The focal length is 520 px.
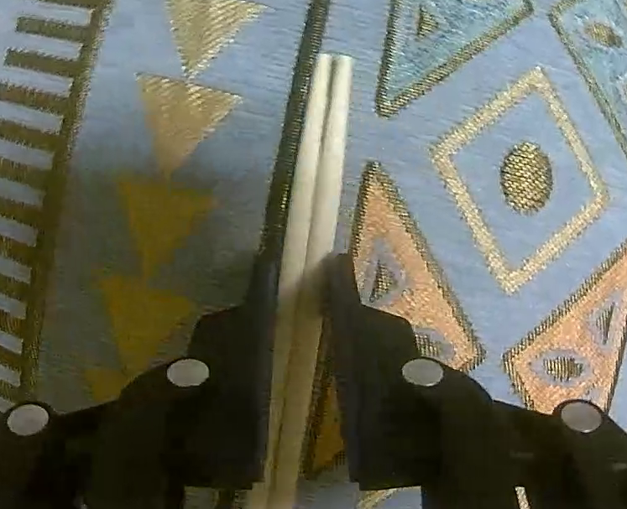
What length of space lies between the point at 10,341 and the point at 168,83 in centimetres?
9.0

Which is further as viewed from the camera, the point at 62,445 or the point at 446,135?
the point at 446,135

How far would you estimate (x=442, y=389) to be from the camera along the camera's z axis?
0.265 ft

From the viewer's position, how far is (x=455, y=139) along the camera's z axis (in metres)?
0.136

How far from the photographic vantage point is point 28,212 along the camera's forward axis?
0.131 meters

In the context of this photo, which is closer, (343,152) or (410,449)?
(410,449)

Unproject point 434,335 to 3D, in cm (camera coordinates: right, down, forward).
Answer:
(3.3, 2.3, 13.9)

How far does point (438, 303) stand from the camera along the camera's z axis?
0.456ft

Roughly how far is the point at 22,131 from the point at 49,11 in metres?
0.037

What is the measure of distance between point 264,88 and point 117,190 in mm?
49

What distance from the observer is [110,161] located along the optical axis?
13.1cm

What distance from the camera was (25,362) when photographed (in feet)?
0.439

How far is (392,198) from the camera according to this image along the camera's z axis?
136mm

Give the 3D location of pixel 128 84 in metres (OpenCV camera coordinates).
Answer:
(-0.051, -0.045, 0.130)

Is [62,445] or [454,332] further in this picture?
[454,332]

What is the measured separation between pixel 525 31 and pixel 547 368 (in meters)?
0.101

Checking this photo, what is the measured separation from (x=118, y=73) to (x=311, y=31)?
2.18 inches

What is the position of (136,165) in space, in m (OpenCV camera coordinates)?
(-0.048, -0.023, 0.132)

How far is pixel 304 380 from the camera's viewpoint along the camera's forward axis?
13.3 cm

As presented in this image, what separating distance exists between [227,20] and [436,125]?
0.065 metres

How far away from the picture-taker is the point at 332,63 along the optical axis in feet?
0.434
